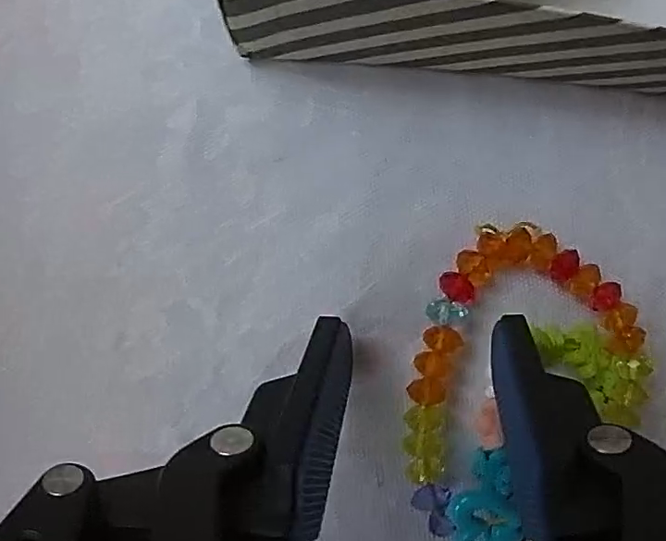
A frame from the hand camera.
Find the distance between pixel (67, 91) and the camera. 14.6 centimetres
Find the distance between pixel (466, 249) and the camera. 13.9 centimetres
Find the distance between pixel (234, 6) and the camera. 12.0 centimetres
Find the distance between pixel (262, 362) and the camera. 13.6 centimetres
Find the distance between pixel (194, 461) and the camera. 8.2 centimetres
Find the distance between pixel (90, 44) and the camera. 14.8 centimetres
